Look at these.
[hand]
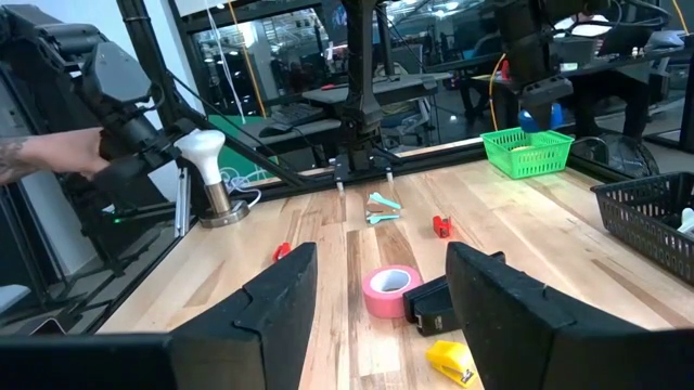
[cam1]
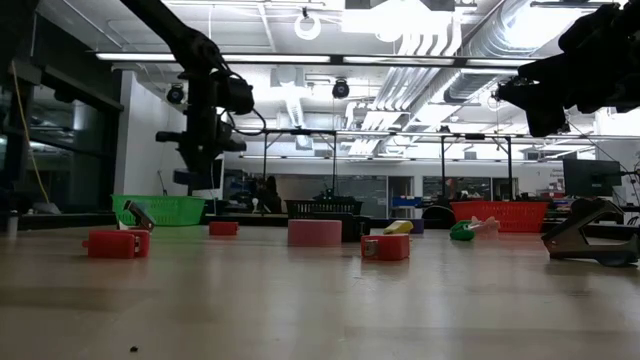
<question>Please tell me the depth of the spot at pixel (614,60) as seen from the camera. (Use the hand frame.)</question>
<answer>2228 millimeters.</answer>
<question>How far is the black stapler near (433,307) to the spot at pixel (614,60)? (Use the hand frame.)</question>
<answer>2674 millimeters.</answer>
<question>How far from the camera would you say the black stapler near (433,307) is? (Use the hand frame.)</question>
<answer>315 millimeters.</answer>
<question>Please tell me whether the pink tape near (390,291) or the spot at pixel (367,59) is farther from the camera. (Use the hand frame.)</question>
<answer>The spot at pixel (367,59).</answer>
